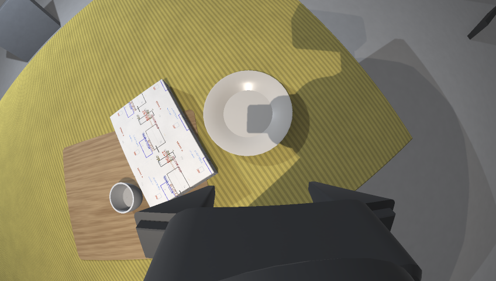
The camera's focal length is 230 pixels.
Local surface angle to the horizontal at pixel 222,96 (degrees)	24
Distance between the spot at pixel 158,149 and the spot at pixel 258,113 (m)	0.20
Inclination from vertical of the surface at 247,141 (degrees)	65
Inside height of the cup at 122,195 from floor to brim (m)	0.04
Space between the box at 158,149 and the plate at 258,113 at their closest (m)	0.02
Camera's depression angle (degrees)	79
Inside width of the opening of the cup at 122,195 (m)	0.05
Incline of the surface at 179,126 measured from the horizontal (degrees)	0
